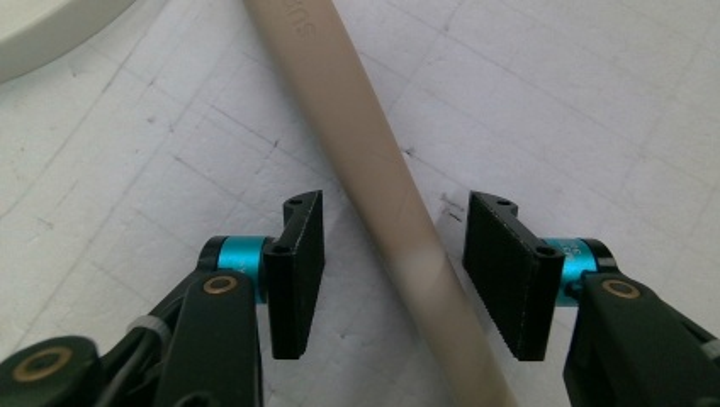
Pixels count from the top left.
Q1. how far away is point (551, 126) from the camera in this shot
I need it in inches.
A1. 4.4 in

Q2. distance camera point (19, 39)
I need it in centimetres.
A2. 10.7 cm

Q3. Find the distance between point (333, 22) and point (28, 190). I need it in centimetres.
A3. 10.6 cm

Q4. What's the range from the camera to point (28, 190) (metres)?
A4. 0.112 m

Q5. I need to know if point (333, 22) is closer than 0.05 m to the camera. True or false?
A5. False

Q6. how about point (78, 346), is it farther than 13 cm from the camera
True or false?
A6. False

